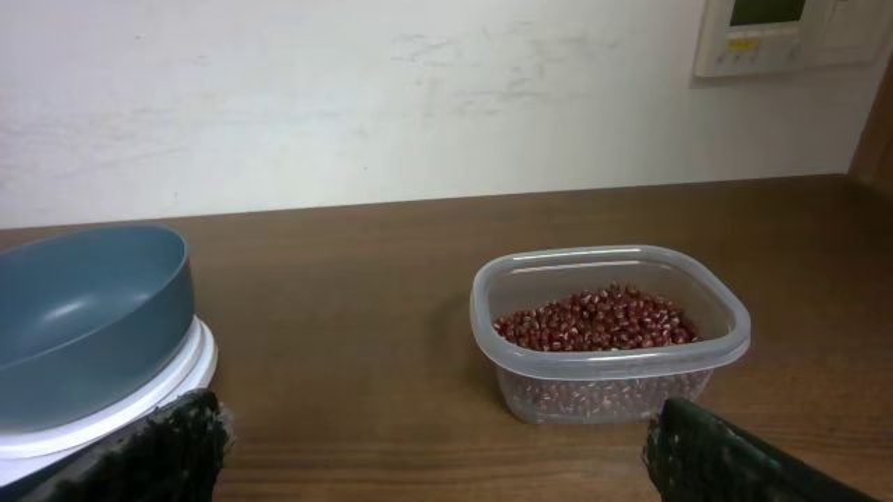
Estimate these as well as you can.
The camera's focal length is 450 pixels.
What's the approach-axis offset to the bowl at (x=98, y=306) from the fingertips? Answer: 232 mm ahead.
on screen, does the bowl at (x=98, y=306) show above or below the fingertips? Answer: In the image, the bowl at (x=98, y=306) is above the fingertips.
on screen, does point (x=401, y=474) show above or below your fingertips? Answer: Point (x=401, y=474) appears below the fingertips in the picture.
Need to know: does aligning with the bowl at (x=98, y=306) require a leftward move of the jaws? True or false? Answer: True.
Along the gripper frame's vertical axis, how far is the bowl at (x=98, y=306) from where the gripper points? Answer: The gripper should go 117 mm down.
